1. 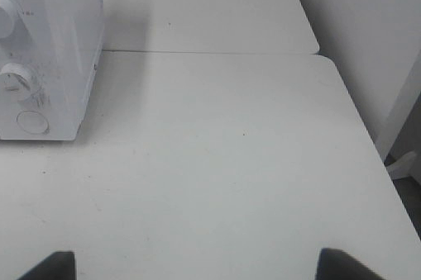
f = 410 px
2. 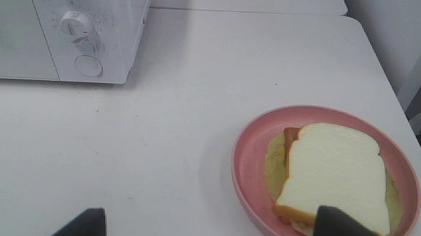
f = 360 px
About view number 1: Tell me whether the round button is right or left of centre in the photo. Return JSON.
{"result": "left"}
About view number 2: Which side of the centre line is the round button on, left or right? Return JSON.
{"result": "left"}
